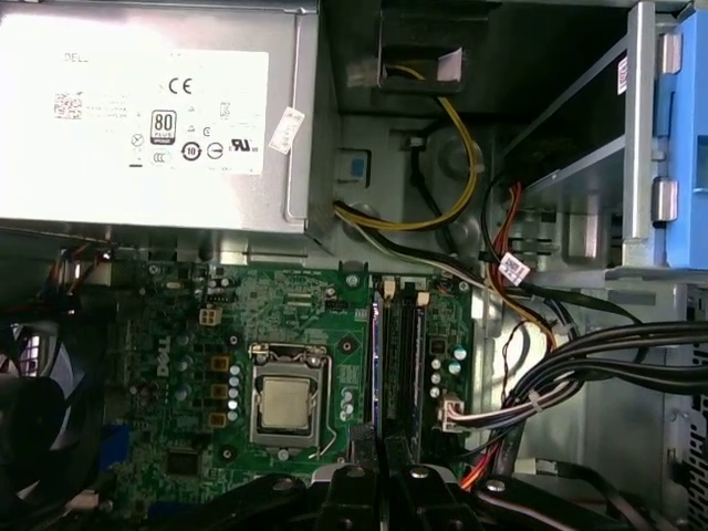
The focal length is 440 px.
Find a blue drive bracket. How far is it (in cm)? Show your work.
Pixel: (687, 232)
Edge pixels: (682, 23), (682, 268)
Size in the image = 268 − 23 = 245 px
Physical size ≈ 7.9 cm
Depth = focal length × physical size / size in the image = 440 × 7.9 / 245 = 14.2 cm
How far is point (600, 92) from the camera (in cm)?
17.1
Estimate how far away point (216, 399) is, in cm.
28.7
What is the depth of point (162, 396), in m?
0.29
